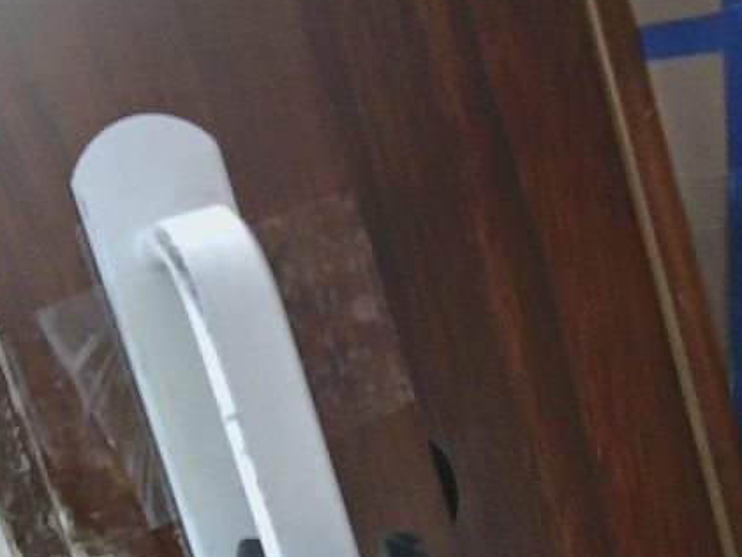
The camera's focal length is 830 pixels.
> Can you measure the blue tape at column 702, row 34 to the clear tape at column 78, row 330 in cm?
They're about 17.5 centimetres apart.
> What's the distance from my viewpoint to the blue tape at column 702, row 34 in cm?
I'd estimate 21.2 centimetres.
